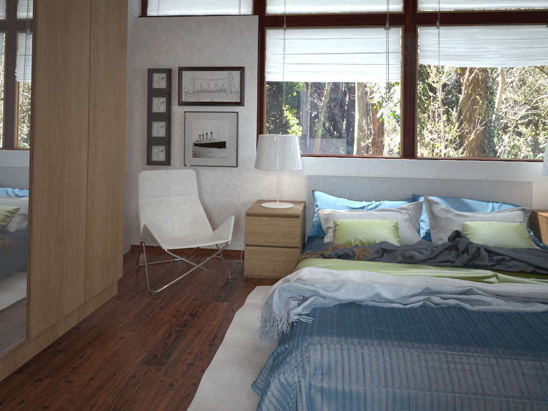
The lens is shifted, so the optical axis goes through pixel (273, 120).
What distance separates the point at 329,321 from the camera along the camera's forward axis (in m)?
2.09

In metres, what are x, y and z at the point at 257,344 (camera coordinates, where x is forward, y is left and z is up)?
(2.46, 0.09, -1.18)

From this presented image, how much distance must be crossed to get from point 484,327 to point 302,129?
2518 mm

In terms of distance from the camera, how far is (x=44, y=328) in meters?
2.12

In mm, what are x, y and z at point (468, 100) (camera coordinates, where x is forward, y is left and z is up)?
(4136, -1723, 181)

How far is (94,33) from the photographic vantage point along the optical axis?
8.29ft

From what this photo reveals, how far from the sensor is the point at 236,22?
428 cm

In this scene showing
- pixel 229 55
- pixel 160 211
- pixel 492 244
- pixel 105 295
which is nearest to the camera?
pixel 105 295

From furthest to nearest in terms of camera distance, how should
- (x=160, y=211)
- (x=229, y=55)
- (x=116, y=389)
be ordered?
1. (x=229, y=55)
2. (x=160, y=211)
3. (x=116, y=389)

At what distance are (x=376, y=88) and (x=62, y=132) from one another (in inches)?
111

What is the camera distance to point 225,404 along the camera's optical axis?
6.29ft

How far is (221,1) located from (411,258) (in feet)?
9.46

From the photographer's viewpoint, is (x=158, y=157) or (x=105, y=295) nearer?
(x=105, y=295)

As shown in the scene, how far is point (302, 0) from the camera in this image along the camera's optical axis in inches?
170

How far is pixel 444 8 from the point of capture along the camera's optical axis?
4134 millimetres

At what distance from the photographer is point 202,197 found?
4.30 metres

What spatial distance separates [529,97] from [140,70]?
3.51 m

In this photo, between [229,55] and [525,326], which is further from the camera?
[229,55]

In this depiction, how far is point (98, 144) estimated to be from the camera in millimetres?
2581

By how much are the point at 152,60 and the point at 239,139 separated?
1.11 meters

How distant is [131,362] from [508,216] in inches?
107

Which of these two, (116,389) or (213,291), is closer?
(116,389)

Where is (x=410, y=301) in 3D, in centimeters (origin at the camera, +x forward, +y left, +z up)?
(228, -66, -88)
